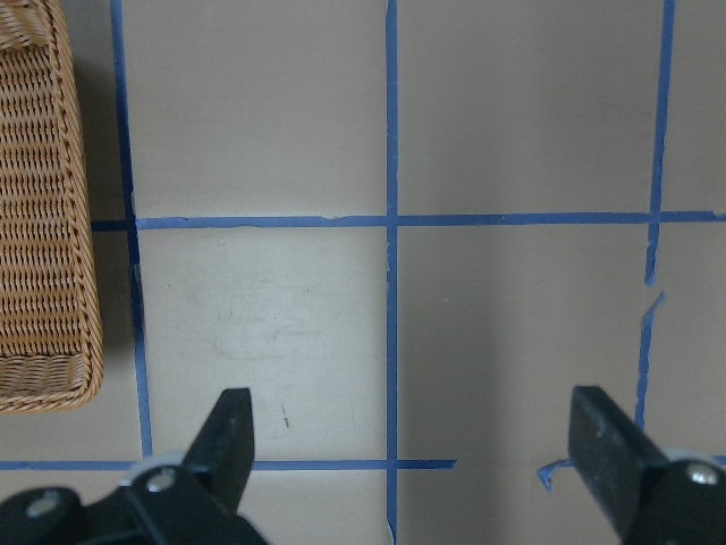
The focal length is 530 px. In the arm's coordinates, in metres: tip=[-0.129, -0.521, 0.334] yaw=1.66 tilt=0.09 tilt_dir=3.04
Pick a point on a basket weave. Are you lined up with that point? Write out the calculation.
Basket weave: pixel (51, 362)
Where the gripper would land: (387, 270)
Error right in the image ~ -0.302 m
Error up in the image ~ -0.076 m
Image right, in the arm's axes = (cos(yaw), sin(yaw)) = (cos(1.66), sin(1.66)) = (-0.089, 0.996)
Image up, in the arm's axes = (-sin(yaw), cos(yaw)) = (-0.996, -0.089)
Move = error right * image right + error up * image up = -0.302 * (-0.089, 0.996) + (-0.076) * (-0.996, -0.089) = (0.103, -0.294) m
Goal = tip + move = (-0.129, -0.521) + (0.103, -0.294) = (-0.026, -0.815) m
Length of the move = sqrt(0.103**2 + (-0.294)**2) = 0.312 m
Lined up (within 0.02 m)? 0.312 >= 0.02, so no
